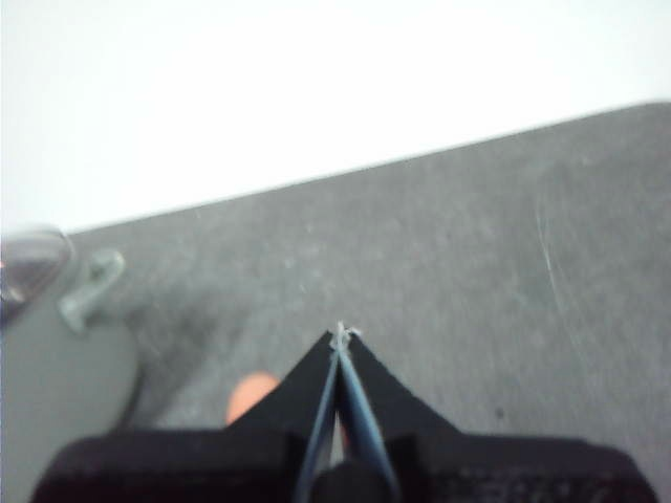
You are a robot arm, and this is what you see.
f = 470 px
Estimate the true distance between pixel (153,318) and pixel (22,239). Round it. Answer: 16 centimetres
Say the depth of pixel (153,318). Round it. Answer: 52 centimetres
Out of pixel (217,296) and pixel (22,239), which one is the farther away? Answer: pixel (217,296)
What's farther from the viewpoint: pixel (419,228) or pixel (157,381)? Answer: pixel (419,228)
